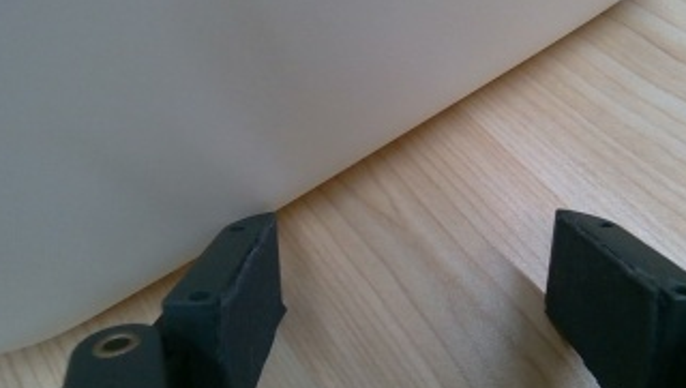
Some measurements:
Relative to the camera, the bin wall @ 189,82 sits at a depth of 70 mm.
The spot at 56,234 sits 75 mm from the camera.
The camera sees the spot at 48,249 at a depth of 76 mm.
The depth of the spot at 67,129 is 66 mm.
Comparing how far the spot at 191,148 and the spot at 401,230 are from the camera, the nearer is the spot at 191,148.
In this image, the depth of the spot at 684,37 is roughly 150 mm.
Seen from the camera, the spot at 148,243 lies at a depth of 86 mm.
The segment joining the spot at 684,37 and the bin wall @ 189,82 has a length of 162 mm.
